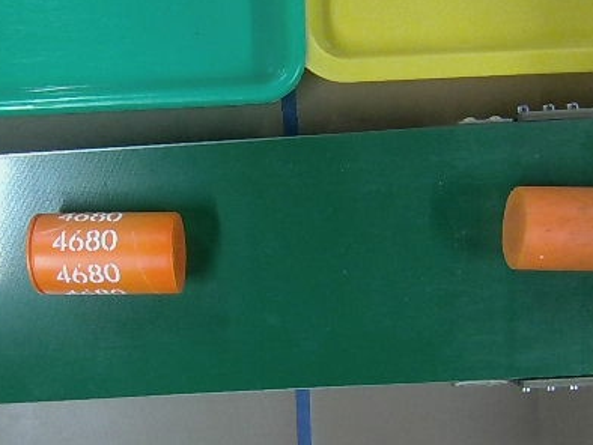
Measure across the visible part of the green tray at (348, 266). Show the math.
Actual size ≈ 14.7 cm
Edge pixels: (211, 143), (223, 390)
Size in pixels = √((223 − 211)² + (390 − 143)²) = 247 px
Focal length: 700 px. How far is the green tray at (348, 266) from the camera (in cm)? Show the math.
Distance from the camera = focal length × actual size ÷ size in pixels = 700 × 14.7 ÷ 247 = 41.7 cm
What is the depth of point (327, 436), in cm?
50.2
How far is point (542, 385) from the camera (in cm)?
41.9
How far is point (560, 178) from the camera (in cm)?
40.5
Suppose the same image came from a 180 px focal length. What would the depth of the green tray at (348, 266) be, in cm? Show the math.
Distance from the camera = focal length × actual size ÷ size in pixels = 180 × 14.7 ÷ 247 = 10.7 cm
